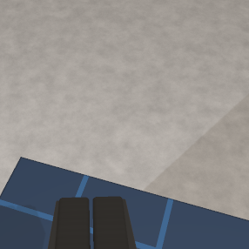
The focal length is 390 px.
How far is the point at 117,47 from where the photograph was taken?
1.772 m

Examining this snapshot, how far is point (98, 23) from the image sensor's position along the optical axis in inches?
73.83

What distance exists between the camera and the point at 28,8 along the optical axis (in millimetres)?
1937

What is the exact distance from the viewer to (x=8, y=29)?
1.835 meters

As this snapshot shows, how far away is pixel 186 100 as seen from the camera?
5.206ft

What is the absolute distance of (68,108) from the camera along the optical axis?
5.066ft

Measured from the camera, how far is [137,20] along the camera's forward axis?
189.3 centimetres

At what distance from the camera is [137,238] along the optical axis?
0.247 metres

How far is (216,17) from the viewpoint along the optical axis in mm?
1920
